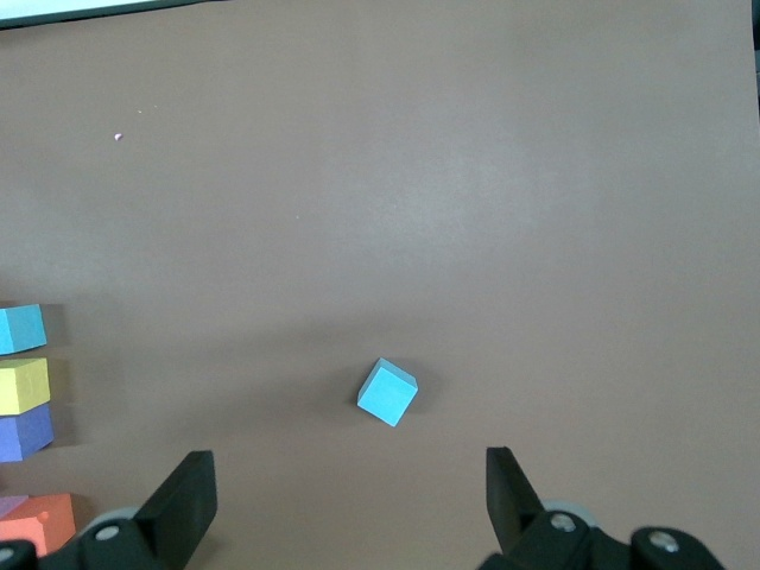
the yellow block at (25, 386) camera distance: 61.3 centimeters
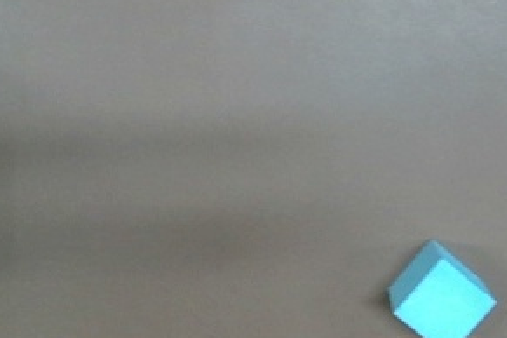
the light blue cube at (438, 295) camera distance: 54.8 centimeters
